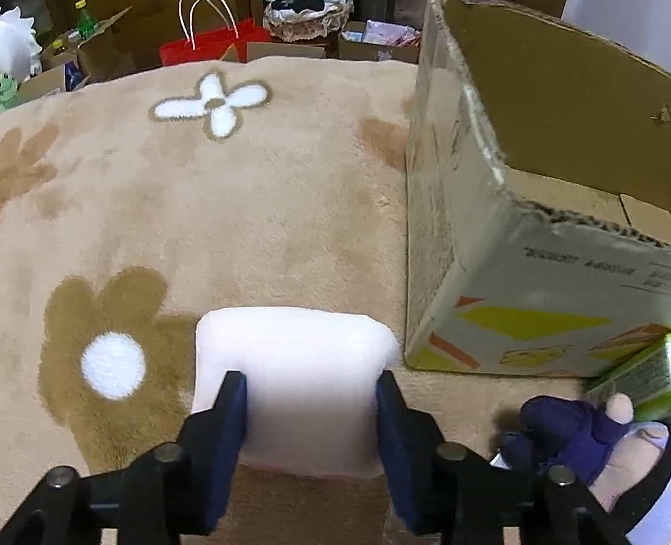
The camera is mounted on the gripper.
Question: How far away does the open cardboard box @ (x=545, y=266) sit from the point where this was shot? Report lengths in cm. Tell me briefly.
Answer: 7.6 centimetres, roughly.

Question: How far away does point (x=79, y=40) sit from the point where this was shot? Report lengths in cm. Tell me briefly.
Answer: 68.4 centimetres, roughly.

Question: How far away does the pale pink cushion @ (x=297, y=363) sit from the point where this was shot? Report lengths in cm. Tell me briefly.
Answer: 11.4 centimetres, roughly.

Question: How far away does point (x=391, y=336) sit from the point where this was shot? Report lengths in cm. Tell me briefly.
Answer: 12.1 centimetres, roughly.

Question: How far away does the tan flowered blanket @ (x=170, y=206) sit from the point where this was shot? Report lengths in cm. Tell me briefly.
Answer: 20.9 centimetres, roughly.

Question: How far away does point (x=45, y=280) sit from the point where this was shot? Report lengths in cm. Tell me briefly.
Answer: 17.7 centimetres, roughly.

